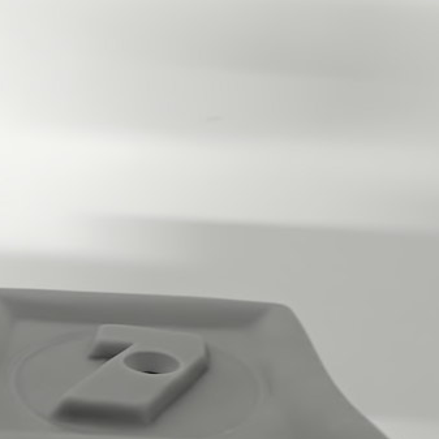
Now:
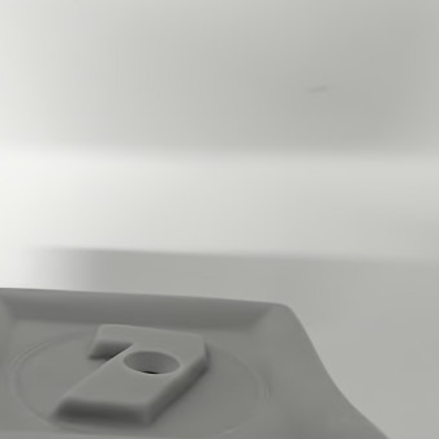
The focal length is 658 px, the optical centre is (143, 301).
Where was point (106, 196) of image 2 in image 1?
[53, 194]
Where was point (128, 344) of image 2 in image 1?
moved
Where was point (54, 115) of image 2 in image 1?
[14, 131]
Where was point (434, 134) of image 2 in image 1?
[301, 156]
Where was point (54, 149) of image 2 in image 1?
[13, 157]
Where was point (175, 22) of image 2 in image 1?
[105, 66]
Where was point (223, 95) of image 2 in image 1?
[142, 121]
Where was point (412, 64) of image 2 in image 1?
[283, 103]
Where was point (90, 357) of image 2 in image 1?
moved
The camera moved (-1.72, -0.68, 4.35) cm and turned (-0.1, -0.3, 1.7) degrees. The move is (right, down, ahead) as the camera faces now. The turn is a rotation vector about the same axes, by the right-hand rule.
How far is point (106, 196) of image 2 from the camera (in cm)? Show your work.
Match in image 1: (53, 194)
Lens distortion: small
Without the rotation = (53, 194) rotated by (0.1, 0.3, -1.7) degrees = (53, 196)
Parallax in x = 53 - 106 = -53 px
Pixels from centre = 53 - 143 = -90 px
Depth = (focal length * move right - pixels from centre * move ahead) / parallax = (658 * (-1.72) - (-90) * 4.35) / (-53) = (-1131.76 - (-391.5)) / (-53) = -740.26 / (-53) = 14.0 cm
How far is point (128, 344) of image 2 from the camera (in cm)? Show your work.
Match in image 1: it moved, so can't triangulate
Estimated depth ~ 9.5 cm
